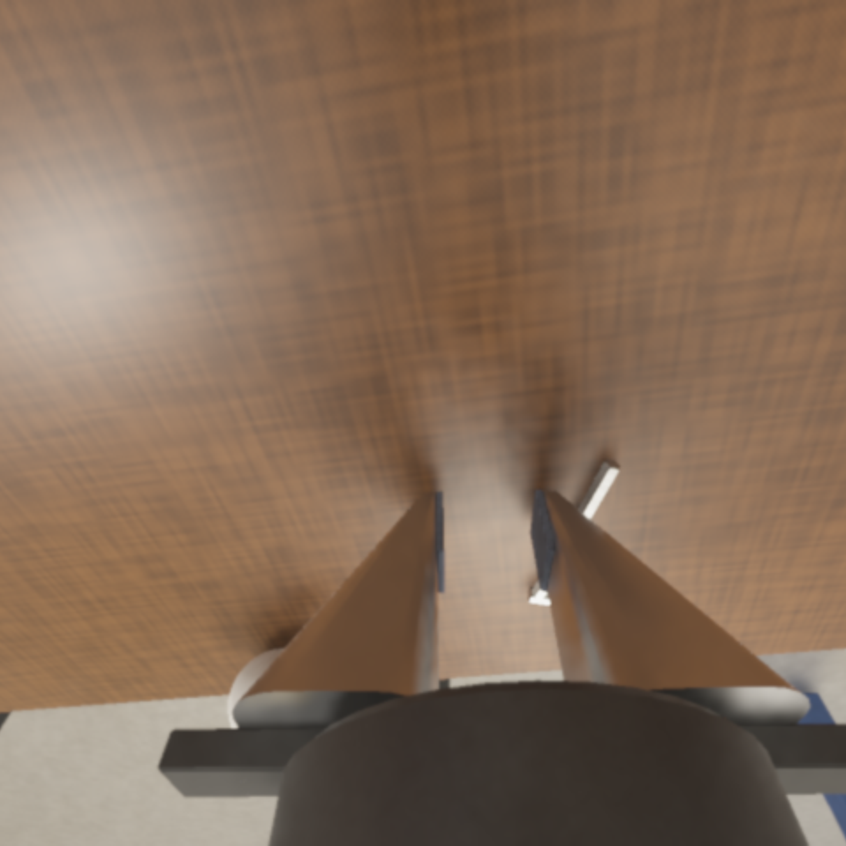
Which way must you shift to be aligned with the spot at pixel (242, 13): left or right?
left
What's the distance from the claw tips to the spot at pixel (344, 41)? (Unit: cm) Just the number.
9.3
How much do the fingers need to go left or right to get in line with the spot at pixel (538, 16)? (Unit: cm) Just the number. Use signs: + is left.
-0.1
